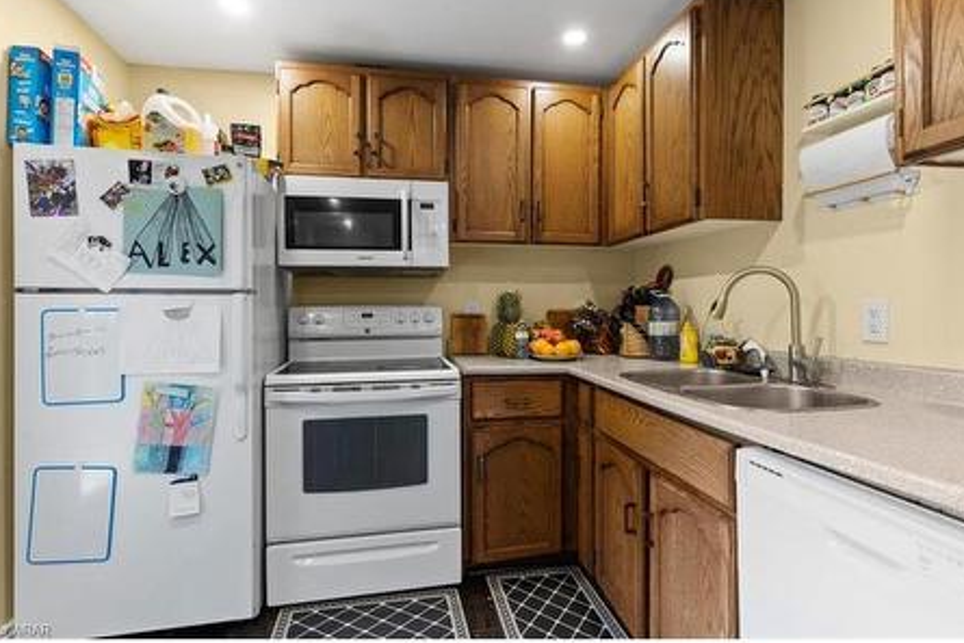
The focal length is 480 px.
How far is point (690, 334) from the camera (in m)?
2.051
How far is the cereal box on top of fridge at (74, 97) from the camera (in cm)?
159.9
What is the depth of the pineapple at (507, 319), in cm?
255.5
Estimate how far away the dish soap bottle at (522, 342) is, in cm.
233.4
